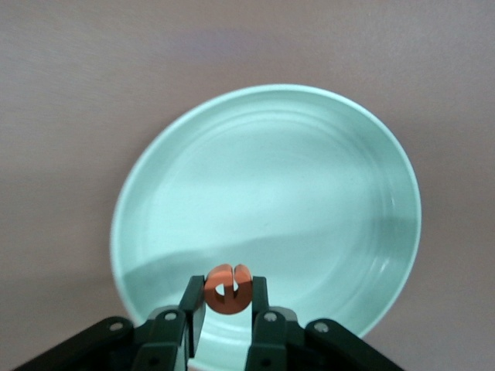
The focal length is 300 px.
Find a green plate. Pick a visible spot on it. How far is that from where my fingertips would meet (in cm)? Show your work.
Where the fingertips would meet: pixel (229, 295), depth ≈ 16.4 cm
Green plate: pixel (282, 181), depth ≈ 20.1 cm
Forward = object depth - fingertip depth = 20.1 - 16.4 = 3.7 cm
Right of the fingertips ≈ 3.3 cm
Down from the fingertips ≈ -6.3 cm
Total distance = sqrt(forward^2 + right^2 + down^2) = sqrt(3.7^2 + 3.3^2 + (-6.3)^2) = 8.0 cm
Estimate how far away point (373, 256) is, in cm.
22.0
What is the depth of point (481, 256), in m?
0.249
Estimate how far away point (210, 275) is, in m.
0.155
